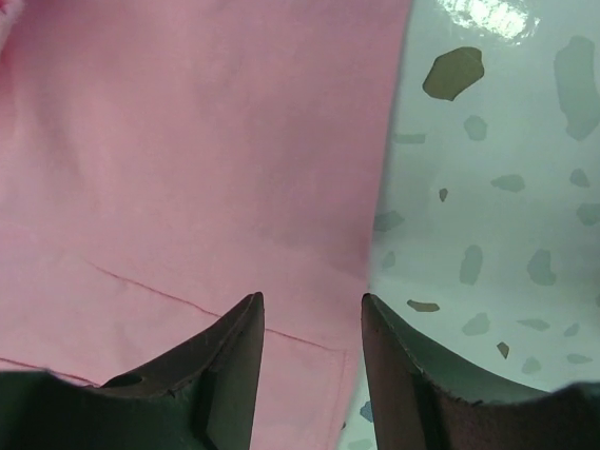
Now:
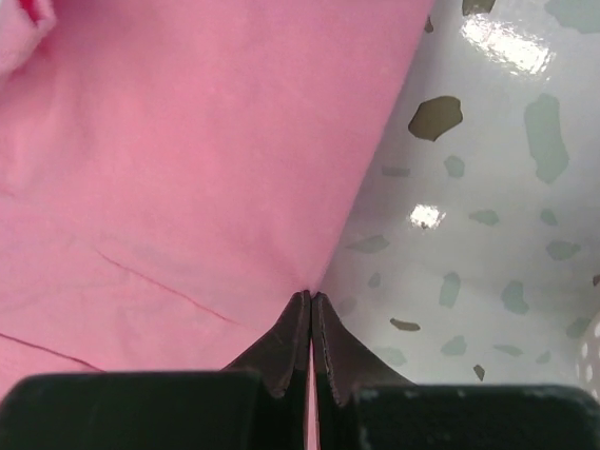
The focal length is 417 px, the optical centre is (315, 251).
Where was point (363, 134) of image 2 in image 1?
[372, 97]
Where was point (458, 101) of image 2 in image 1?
[478, 52]
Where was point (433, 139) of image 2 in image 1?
[452, 98]
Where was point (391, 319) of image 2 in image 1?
[408, 301]
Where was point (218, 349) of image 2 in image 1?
hidden
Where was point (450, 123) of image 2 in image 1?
[470, 79]
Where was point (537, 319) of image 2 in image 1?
[565, 290]
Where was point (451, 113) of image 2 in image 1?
[471, 67]
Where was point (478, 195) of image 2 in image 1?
[501, 159]
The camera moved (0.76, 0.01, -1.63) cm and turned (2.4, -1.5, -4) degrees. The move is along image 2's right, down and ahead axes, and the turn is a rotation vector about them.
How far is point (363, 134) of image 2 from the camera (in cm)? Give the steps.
Match in image 1: (372, 97)
Lens distortion: small
Corrected for the turn = (372, 97) rotated by (-2.4, 1.5, 4) degrees = (392, 121)
Shift in x = 392 - 363 = 29 px
Pixels from centre = 392 - 315 = 77 px
Depth = (focal length * move right - pixels from centre * move ahead) / shift = (417 * 0.76 - 77 * (-1.63)) / 29 = (316.92 - (-125.51)) / 29 = 442.43 / 29 = 15.3 cm
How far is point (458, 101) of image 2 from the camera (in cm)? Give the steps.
Match in image 1: (478, 52)
Lens distortion: small
Corrected for the turn = (478, 52) rotated by (-2.4, 1.5, 4) degrees = (500, 83)
Shift in x = 500 - 458 = 42 px
Pixels from centre = 500 - 315 = 185 px
Depth = (focal length * move right - pixels from centre * move ahead) / shift = (417 * 0.76 - 185 * (-1.63)) / 42 = (316.92 - (-301.55)) / 42 = 618.47 / 42 = 14.7 cm
